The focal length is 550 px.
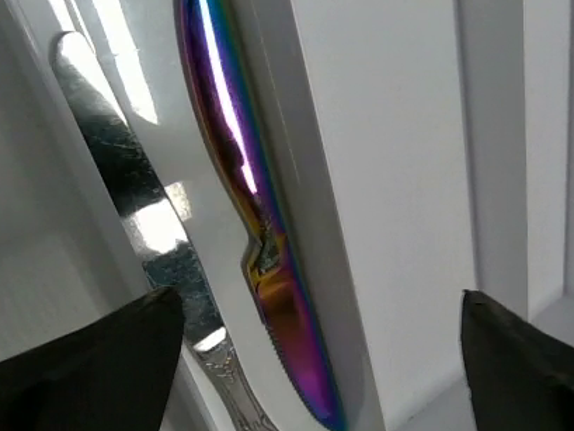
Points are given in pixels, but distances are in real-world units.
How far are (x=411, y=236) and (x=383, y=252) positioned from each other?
17 millimetres

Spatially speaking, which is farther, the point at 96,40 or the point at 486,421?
the point at 96,40

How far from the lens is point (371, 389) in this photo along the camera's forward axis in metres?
0.227

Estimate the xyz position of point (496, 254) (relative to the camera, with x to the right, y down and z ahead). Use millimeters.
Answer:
(109, 20, 278)

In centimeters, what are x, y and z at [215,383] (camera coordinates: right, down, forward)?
(-2.8, 6.8, 22.1)

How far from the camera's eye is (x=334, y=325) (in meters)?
0.224

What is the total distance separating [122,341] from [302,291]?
119mm

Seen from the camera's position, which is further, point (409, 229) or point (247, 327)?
point (409, 229)

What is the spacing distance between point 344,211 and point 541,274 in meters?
0.169

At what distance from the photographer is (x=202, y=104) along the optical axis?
18.3 centimetres

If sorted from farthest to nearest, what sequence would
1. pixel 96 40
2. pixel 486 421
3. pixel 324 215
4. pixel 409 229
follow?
pixel 409 229 > pixel 324 215 > pixel 96 40 > pixel 486 421

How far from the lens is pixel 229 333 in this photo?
0.218 meters

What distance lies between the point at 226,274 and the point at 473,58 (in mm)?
139

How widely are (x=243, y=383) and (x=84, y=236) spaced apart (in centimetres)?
9.1

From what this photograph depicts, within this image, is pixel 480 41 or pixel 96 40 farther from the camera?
pixel 480 41

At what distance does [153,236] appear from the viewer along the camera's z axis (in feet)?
0.621

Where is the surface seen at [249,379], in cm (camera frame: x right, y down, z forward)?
(-1.6, 6.9, 23.0)

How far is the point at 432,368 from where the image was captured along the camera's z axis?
0.296m

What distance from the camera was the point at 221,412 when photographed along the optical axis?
0.746 ft

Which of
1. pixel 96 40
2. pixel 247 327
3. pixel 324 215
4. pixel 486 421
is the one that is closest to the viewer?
pixel 486 421

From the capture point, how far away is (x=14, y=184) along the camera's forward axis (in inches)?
6.57

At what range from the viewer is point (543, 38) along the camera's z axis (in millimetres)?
261

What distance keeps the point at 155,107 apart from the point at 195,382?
0.104 m
